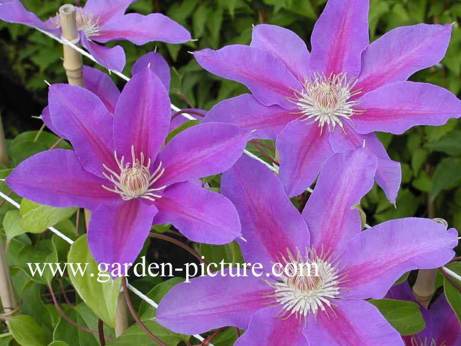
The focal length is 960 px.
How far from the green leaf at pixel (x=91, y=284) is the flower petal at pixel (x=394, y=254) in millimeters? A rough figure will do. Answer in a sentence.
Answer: It comes to 175 mm.
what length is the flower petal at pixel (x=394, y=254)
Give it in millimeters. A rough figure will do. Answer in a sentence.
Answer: It comes to about 67 mm.
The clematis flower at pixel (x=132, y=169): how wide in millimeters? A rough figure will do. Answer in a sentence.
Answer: I'd say 127 mm.
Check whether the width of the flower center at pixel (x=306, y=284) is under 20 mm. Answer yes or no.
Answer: no
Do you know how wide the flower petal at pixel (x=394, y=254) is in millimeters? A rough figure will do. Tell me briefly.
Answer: About 31 mm, judging by the image.
